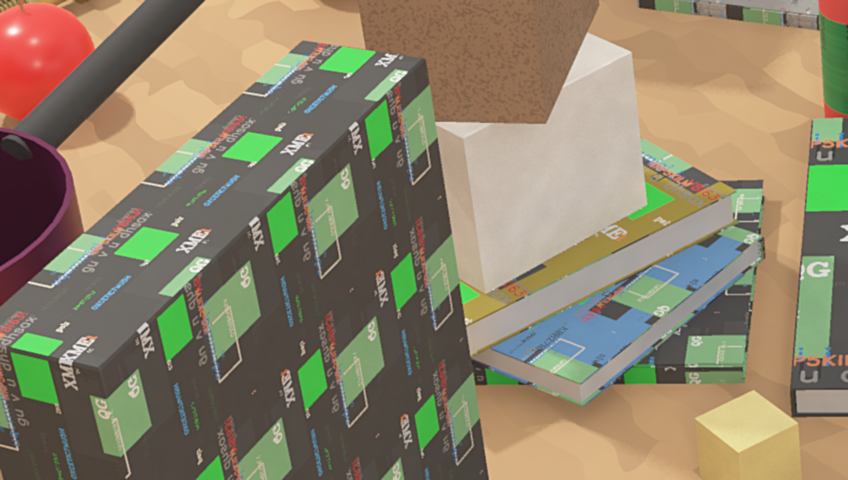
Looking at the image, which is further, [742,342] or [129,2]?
[129,2]

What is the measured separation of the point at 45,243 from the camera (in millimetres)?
1126

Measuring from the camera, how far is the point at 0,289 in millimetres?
1110

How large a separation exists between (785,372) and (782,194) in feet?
0.504

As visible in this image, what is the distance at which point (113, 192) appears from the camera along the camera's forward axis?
1345mm

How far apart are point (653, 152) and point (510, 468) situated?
0.208 metres

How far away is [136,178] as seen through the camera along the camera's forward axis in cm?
135.4

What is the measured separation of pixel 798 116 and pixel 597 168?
206mm

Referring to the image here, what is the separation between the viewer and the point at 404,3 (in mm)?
1074

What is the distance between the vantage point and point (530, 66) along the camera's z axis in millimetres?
1074

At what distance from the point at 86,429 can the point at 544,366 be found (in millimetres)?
420

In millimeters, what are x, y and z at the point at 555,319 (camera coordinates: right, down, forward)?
(61, 37, 1142)

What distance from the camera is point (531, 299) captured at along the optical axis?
1.135 m

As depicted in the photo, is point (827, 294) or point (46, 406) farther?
point (827, 294)

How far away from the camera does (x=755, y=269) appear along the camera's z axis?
3.925ft

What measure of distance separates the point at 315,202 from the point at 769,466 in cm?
32.8

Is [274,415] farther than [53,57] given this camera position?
No

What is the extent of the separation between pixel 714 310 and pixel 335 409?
1.219 ft

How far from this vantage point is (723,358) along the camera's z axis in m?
1.122

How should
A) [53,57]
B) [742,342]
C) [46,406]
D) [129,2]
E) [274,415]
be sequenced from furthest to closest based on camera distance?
1. [129,2]
2. [53,57]
3. [742,342]
4. [274,415]
5. [46,406]

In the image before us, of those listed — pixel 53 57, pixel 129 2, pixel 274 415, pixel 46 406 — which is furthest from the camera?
pixel 129 2

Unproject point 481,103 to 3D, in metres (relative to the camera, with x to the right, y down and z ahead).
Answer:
(0.025, -0.060, 1.091)

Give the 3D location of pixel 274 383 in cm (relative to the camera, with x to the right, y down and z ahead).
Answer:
(-4.7, 4.5, 78.7)
